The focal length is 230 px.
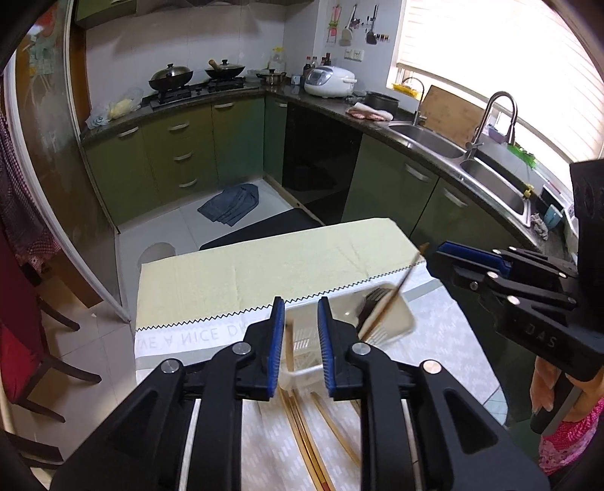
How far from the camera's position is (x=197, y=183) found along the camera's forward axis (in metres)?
1.56

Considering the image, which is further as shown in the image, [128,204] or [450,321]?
[128,204]

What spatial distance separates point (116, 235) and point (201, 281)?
1.49 metres

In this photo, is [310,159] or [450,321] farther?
[310,159]

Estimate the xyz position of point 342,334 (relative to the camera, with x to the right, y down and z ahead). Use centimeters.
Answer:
(1.8, 3.5, 9.0)

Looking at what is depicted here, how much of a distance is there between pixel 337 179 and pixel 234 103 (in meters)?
0.88

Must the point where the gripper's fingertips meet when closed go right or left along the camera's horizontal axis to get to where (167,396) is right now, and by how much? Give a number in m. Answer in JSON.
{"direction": "left", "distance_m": 0.040}

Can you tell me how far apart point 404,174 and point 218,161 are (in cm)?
128.4

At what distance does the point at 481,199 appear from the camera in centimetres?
60.7

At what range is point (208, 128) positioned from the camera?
4.313 ft

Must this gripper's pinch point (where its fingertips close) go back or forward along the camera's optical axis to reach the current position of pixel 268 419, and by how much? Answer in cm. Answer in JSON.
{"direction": "forward", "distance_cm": 12.3}

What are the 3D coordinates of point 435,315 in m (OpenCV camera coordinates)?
(0.263, 0.132, 0.383)

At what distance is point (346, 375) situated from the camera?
6.8 centimetres

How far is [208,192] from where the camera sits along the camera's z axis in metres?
1.68

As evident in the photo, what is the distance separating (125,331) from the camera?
924 millimetres

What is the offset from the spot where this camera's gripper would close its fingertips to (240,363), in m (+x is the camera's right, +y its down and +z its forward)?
(-0.020, 0.005, -0.059)

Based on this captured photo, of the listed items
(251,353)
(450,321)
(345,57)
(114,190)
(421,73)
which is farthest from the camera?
(345,57)

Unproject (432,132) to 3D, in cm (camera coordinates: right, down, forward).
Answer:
(72.9, -64.0, 101.7)

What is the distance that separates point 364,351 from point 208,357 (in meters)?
0.31

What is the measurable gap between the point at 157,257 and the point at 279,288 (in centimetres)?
94.8

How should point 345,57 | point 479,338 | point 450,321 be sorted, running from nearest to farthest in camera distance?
point 450,321 → point 479,338 → point 345,57

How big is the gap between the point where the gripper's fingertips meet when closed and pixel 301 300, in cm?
26.0

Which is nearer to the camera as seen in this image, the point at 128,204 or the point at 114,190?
the point at 114,190

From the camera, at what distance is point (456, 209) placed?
2.314 feet

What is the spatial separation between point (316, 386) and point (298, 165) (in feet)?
4.44

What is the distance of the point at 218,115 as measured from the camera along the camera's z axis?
1287mm

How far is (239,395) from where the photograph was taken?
6.3cm
